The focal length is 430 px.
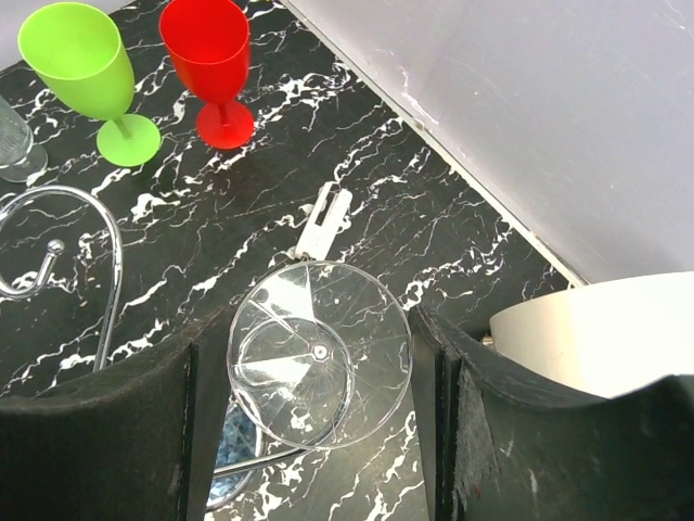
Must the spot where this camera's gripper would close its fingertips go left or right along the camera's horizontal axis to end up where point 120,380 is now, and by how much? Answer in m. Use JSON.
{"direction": "left", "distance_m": 0.034}

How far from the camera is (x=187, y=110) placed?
0.56 metres

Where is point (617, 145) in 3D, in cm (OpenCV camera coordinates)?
(28.6, -12.5, 44.7)

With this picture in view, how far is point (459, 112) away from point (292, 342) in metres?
0.51

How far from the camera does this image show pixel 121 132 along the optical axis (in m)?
0.52

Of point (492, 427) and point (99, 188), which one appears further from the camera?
point (99, 188)

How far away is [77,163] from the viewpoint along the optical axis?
1.690ft

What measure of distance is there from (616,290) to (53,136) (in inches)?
24.72

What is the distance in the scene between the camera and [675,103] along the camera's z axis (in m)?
0.39

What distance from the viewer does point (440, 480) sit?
0.308 feet

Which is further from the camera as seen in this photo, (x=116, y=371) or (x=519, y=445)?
(x=116, y=371)

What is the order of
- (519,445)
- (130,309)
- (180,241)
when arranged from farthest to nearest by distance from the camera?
(180,241) → (130,309) → (519,445)

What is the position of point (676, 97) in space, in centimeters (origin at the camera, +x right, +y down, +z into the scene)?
(29.6, -15.1, 38.1)

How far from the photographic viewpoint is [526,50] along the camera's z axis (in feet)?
1.48

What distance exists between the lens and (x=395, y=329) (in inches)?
6.29

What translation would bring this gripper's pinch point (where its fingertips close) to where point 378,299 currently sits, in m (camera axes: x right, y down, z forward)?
(0.020, -0.003, 0.016)

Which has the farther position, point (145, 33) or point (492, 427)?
point (145, 33)

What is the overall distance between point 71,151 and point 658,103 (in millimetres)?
643

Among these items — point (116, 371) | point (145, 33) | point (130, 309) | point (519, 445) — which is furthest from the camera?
point (145, 33)

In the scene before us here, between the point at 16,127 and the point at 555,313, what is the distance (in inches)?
21.94

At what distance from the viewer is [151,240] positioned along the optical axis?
1.655 ft

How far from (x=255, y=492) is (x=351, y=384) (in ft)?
1.23

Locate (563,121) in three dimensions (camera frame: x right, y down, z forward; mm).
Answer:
(240, -160, 472)

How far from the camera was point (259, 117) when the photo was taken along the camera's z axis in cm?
57.4

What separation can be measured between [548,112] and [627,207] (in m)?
0.14

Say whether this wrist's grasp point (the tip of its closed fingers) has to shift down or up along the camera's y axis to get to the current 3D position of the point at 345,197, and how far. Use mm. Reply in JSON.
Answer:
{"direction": "up", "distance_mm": 101}

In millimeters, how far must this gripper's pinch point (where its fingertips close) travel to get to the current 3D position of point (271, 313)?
19
